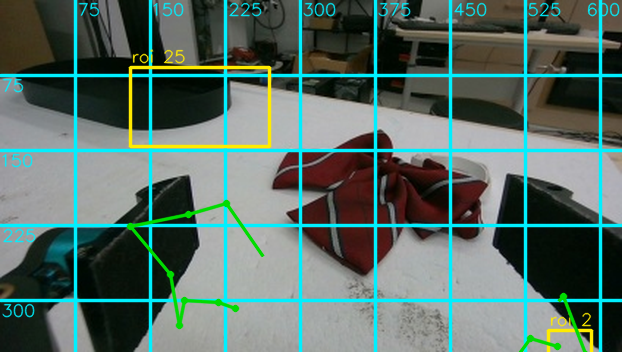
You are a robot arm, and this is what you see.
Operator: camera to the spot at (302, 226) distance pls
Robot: 193mm.
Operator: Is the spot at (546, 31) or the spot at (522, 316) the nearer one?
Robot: The spot at (522, 316).
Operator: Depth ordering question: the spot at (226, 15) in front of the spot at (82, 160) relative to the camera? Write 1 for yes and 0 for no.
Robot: 0
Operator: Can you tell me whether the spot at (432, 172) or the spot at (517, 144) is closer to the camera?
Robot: The spot at (432, 172).
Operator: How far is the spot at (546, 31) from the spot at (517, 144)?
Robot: 1454mm.
